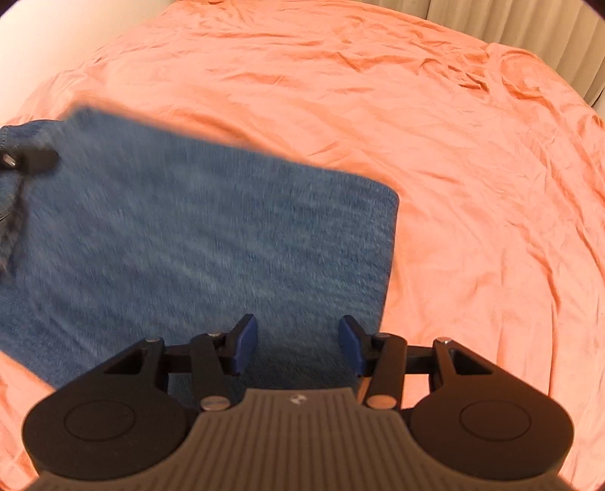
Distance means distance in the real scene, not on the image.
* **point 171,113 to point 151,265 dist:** 0.201 m
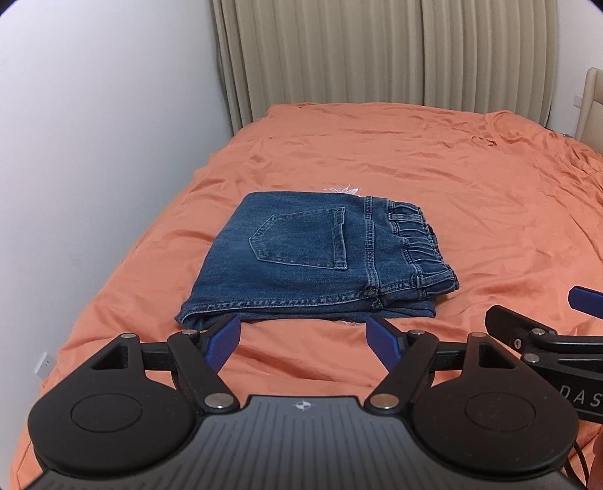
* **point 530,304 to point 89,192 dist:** 1.133 m
